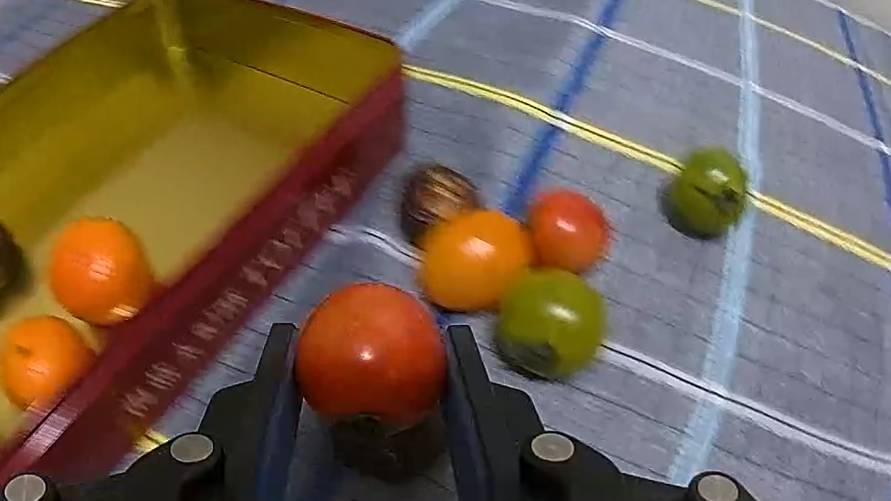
(1) Horizontal direction for moving the green tomato @ 552,313 to the red tomato @ 370,350? (left/right)
Solution: left
(2) Is the green tomato @ 552,313 supposed to come closer to the camera or go farther from the camera to get to the red tomato @ 370,350?
Solution: closer
(3) Is the red tomato @ 370,350 narrow enough for a 0.04 metres grip? (yes/no)
Solution: Yes
